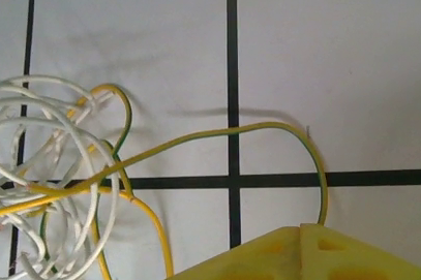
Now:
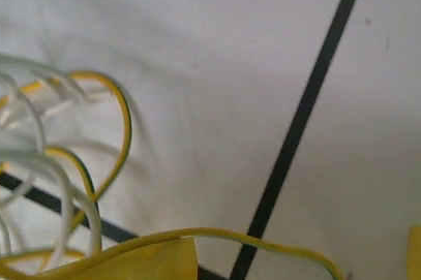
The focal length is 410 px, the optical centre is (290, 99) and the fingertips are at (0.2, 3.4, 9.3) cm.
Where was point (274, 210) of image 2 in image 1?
[239, 108]
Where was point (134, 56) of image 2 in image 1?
[119, 61]
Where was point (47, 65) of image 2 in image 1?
[76, 84]
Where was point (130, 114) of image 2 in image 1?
[129, 99]
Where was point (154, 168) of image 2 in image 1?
[155, 126]
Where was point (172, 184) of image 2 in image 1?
[169, 130]
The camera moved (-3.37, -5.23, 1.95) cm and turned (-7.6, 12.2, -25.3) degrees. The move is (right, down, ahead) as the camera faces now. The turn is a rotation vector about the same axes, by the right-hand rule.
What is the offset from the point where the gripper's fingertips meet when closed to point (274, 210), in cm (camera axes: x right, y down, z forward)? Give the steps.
In image 1: (239, 108)
Lens distortion: small
Corrected for the turn = (239, 108) rotated by (7.6, -12.2, 25.3) degrees = (162, 10)
Parallax in y = 10 - 210 = -200 px
Pixels from centre = 10 - 99 = -89 px
Depth = (focal length * move down - pixels from centre * move ahead) / parallax = (410 * (-5.23) - (-89) * 1.95) / (-200) = (-2144.3 - (-173.55)) / (-200) = -1970.75 / (-200) = 9.9 cm
Right of the camera = (x - centre x) * depth / focal length = (274 - 290) * 9.9 / 410 = -0.4 cm
Down from the camera = (y - centre y) * depth / focal length = (210 - 99) * 9.9 / 410 = 2.7 cm
From the fingertips = (right, down, depth) - fingertips = (-0.4, 2.7, 9.9) - (0.2, 3.4, 9.3) = (-0.6, -0.7, 0.6) cm
Between the fingers? maybe
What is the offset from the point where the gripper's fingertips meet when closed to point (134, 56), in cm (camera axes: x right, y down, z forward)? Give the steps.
In image 1: (119, 61)
Lens distortion: small
Corrected for the turn = (119, 61) rotated by (7.6, -12.2, 25.3) degrees = (52, -103)
Parallax in y = -103 - 56 = -159 px
Pixels from centre = -103 - 99 = -202 px
Depth = (focal length * move down - pixels from centre * move ahead) / parallax = (410 * (-5.23) - (-202) * 1.95) / (-159) = (-2144.3 - (-393.9)) / (-159) = -1750.4 / (-159) = 11.0 cm
Right of the camera = (x - centre x) * depth / focal length = (134 - 290) * 11.0 / 410 = -4.2 cm
Down from the camera = (y - centre y) * depth / focal length = (56 - 99) * 11.0 / 410 = -1.2 cm
From the fingertips = (right, down, depth) - fingertips = (-4.2, -1.2, 11.0) - (0.2, 3.4, 9.3) = (-4.4, -4.6, 1.7) cm
Between the fingers? no
